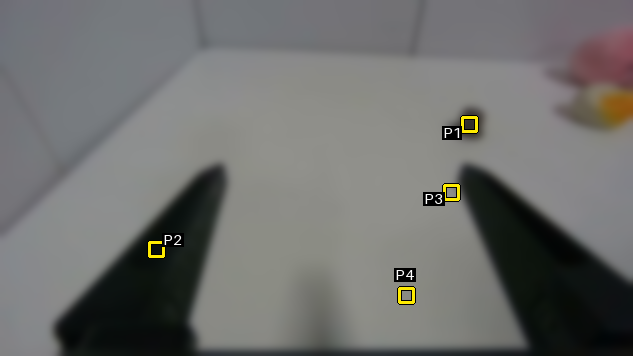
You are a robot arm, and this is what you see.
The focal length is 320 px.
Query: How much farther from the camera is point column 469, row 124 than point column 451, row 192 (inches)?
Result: About 2.5 inches
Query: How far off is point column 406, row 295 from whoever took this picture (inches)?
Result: About 9.1 inches
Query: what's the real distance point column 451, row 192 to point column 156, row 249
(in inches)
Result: About 11.4 inches
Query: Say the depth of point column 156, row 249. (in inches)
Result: About 3.2 inches
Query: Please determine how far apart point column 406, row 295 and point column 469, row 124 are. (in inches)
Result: About 9.4 inches
